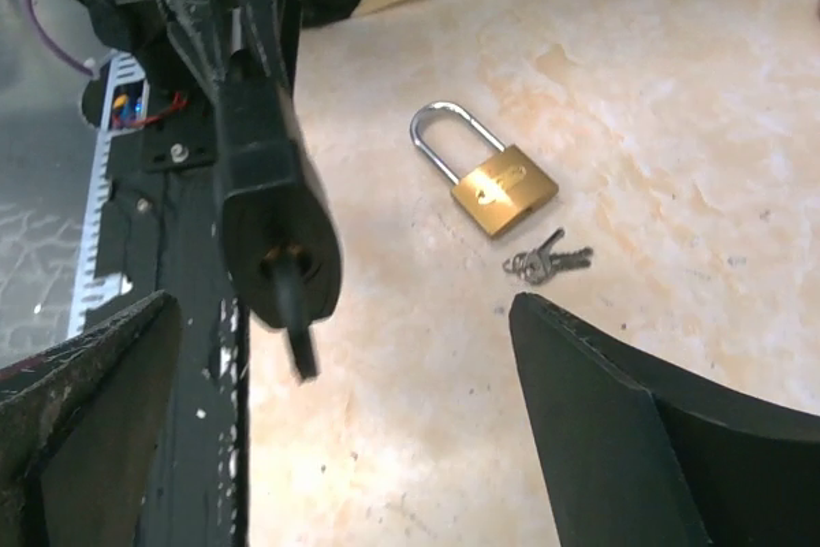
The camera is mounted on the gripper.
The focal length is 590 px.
so is the shackle at [436, 108] left of the tool tip or what
1) Yes
2) No

2) No

Sideways move to line up with the brass padlock at [509, 185], please.
1) 0.10m to the left
2) 0.10m to the right

2) 0.10m to the right

How far ahead of the fingertips, in the direction they point, is the shackle at [436, 108]?
1) 0.60m
2) 0.12m
3) 0.27m
4) 0.06m

3) 0.27m

